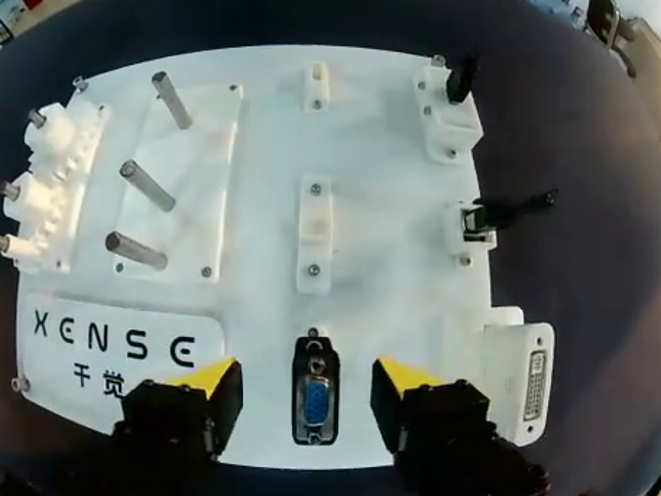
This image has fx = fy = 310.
1. 10 cm — is the spot at pixel (279, 197) closer than that to the camera?
No
2. Compared with the white socket block at pixel (531, 382), is the white board at pixel (379, 148) closer to the camera?
No
3. What depth would a depth sensor at the camera report for the spot at pixel (187, 58)? Tell me briefly.
About 17.3 cm.
4. The spot at pixel (349, 476) is how far from the camera? Tell me briefly.
Approximately 12.2 cm.
5. Looking at this photo, what's the depth of the multi-pin plug at pixel (316, 408)? Tell me briefly.
9.0 cm, roughly.
6. How far would I have to move to get from the white board at pixel (379, 148) to the white socket block at pixel (531, 382) in a straight line? Tell me briefly.
13.5 cm
7. the camera and the spot at pixel (246, 165) less than 10 cm apart?
No
8. Distance of the spot at pixel (224, 143) from the lens? Tell me briefly.
Its depth is about 15.3 cm.
